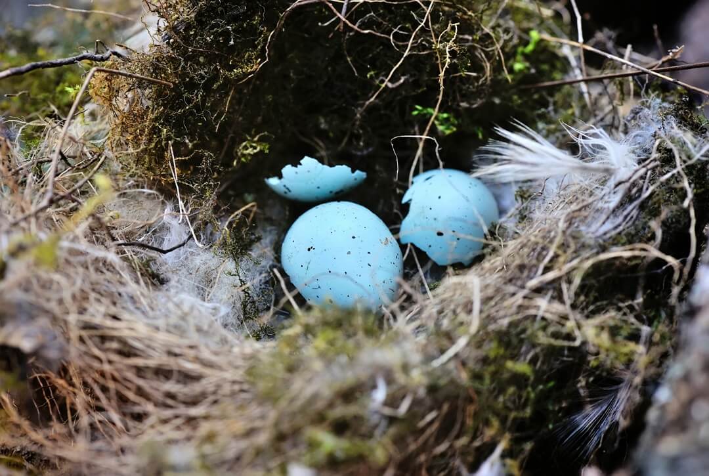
**Question:** Let me know the length of the white fluff at [556, 160].
**Answer:** The real-world length of the white fluff at [556, 160] comes to approximately 2.8 cm.

**Question:** How wide should I open the fingers to get around the cracked blue egg at [342, 257]?
**Answer:** The real-world width of the cracked blue egg at [342, 257] is close to 2.0 cm.

**Question:** From the camera, how far is the white fluff at [556, 160]?
**Answer:** Along the camera's viewing axis, the white fluff at [556, 160] is 14.4 cm out.

**Question:** What's the z-distance of the cracked blue egg at [342, 257] from the camera?
**Answer:** The cracked blue egg at [342, 257] has a depth from the camera of 15.5 cm.

